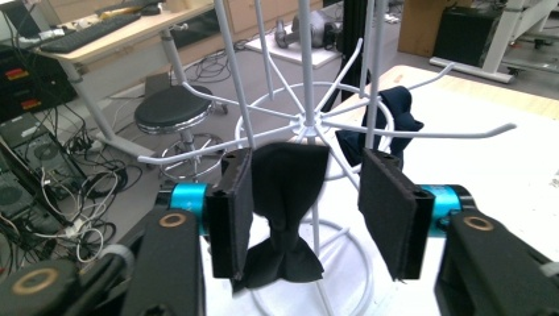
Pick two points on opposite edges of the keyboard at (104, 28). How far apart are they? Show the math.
True size ≈ 41.7 cm
Endpoints: (46, 52), (137, 15)
Size in pixels = √((137 - 46)² + (52 - 15)²) = 98 px
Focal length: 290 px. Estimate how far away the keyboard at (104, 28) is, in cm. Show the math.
Distance from the camera = focal length · true size / size in pixels = 290 · 41.7 / 98 = 123.4 cm
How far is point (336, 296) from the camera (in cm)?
30.0
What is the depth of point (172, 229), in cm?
6.3
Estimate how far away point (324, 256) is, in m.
0.336
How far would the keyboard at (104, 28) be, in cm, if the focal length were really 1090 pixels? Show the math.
Distance from the camera = focal length · true size / size in pixels = 1090 · 41.7 / 98 = 463.8 cm
